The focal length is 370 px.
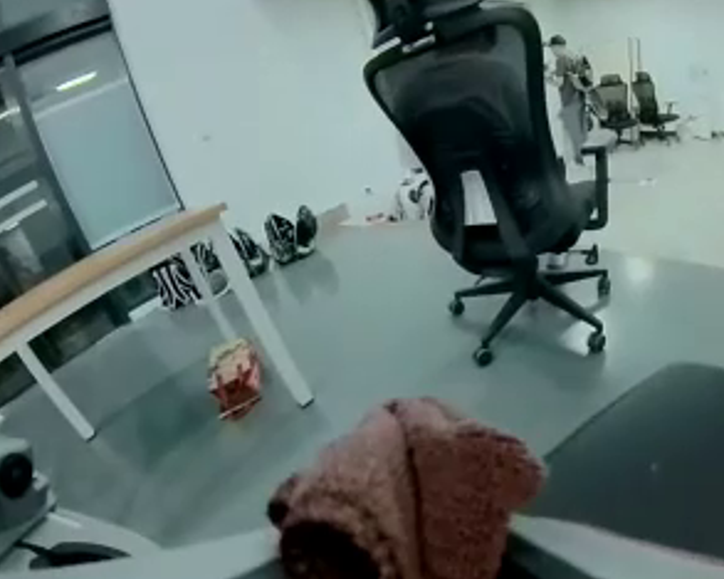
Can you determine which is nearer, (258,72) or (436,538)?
(436,538)

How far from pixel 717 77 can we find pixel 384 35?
618.9 cm

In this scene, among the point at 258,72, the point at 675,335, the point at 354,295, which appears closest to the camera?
the point at 675,335

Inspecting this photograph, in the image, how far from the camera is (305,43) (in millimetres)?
3298

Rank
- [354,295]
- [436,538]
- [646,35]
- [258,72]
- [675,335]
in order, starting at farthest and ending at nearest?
[646,35] → [258,72] → [354,295] → [675,335] → [436,538]

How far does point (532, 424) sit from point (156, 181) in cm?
349.2

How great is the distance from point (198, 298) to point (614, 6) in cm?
689.0

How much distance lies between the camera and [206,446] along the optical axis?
131.1 cm

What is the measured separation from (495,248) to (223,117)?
2.960 meters

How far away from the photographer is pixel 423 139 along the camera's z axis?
1.044m

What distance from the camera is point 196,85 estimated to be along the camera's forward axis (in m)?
2.935

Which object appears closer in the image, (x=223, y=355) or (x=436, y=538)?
(x=436, y=538)

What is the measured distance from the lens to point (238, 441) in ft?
4.215

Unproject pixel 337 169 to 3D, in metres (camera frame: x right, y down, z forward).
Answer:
(-0.263, -1.208, 3.737)

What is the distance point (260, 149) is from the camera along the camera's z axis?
3.321 meters

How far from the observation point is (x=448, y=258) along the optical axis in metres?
2.180

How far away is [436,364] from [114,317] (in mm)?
3053

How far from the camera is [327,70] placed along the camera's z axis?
346.9cm

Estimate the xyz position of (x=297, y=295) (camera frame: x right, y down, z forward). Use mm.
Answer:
(-413, 38, 2405)

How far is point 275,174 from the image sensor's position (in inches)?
135.22

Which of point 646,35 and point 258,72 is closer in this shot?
point 258,72

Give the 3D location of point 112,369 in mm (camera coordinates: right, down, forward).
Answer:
(-1709, 510, 2324)

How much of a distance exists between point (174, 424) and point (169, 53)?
292.7 centimetres
